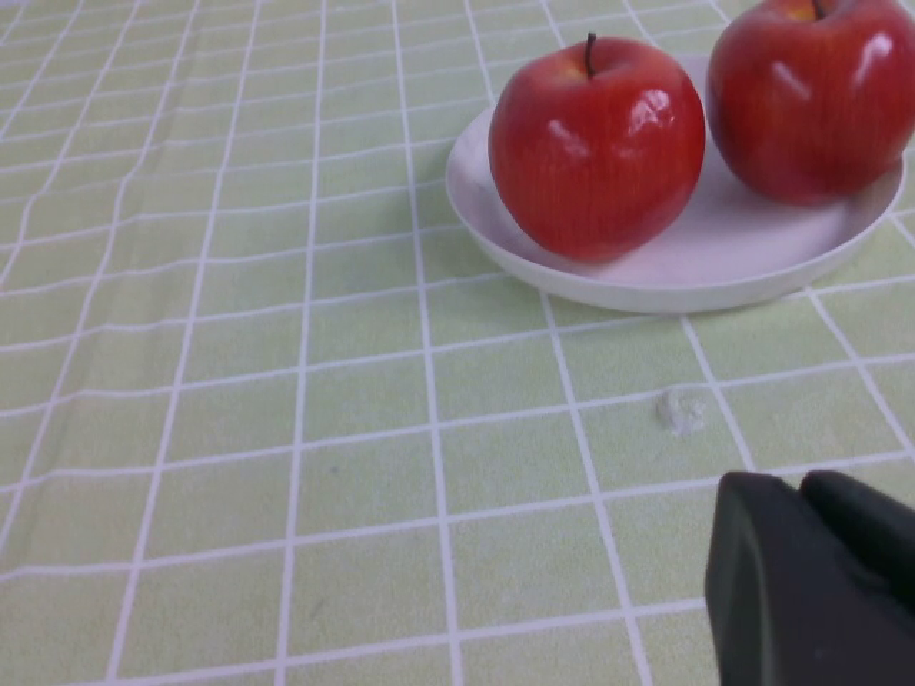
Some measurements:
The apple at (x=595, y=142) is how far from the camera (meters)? Roughly 0.298 meters
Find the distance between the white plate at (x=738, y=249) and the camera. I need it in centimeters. Roughly 34.7 centimeters
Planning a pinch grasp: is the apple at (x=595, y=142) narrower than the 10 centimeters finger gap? Yes
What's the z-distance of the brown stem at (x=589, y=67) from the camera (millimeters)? Roughly 313 millimeters
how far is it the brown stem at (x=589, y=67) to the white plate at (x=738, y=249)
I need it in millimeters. Roughly 95 millimeters
